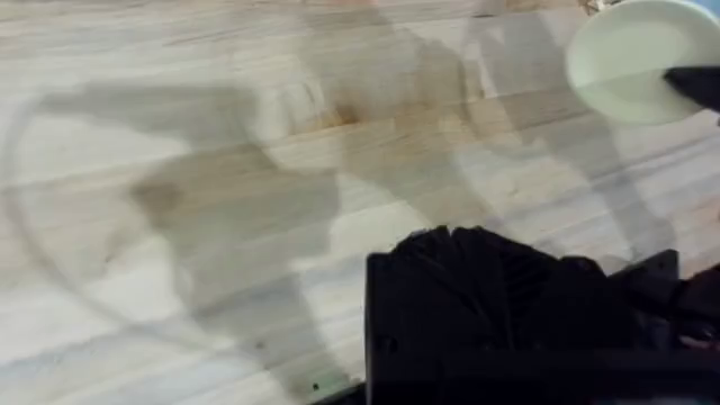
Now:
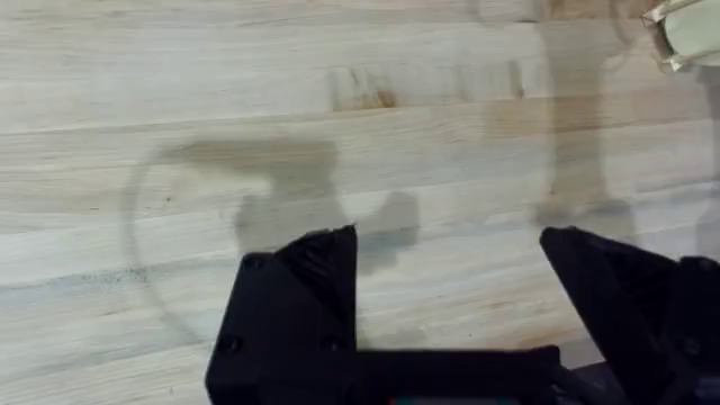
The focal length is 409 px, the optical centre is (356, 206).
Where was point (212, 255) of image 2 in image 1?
[170, 314]
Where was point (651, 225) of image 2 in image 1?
[598, 210]
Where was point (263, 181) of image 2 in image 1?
[220, 223]
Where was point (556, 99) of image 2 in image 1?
[516, 96]
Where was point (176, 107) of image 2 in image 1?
[100, 152]
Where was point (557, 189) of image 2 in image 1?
[519, 187]
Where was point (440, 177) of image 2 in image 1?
[408, 191]
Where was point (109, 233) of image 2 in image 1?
[39, 311]
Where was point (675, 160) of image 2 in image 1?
[620, 144]
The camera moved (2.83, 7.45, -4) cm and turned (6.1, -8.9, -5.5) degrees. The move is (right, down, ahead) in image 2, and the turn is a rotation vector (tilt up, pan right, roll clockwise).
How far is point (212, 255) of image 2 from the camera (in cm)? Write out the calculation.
Same point in image 1: (170, 314)
Lens distortion: small
With the camera's turn undone = (170, 314) rotated by (-6.1, 8.9, 5.5) degrees = (227, 339)
Disparity in y = 339 - 255 = 84 px
Pixels from centre = 339 - 206 = 133 px
Depth = (focal length * move down - pixels from centre * move ahead) / disparity = (409 * 7.45 - 133 * (-4)) / 84 = (3047.05 - (-532)) / 84 = 3579.05 / 84 = 42.6 cm
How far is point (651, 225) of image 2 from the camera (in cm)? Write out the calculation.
Same point in image 1: (598, 210)
Lens distortion: small
With the camera's turn undone = (598, 210) rotated by (-6.1, 8.9, 5.5) degrees = (693, 286)
Disparity in y = 286 - 225 = 61 px
Pixels from centre = 286 - 206 = 80 px
Depth = (focal length * move down - pixels from centre * move ahead) / disparity = (409 * 7.45 - 80 * (-4)) / 61 = (3047.05 - (-320)) / 61 = 3367.05 / 61 = 55.2 cm
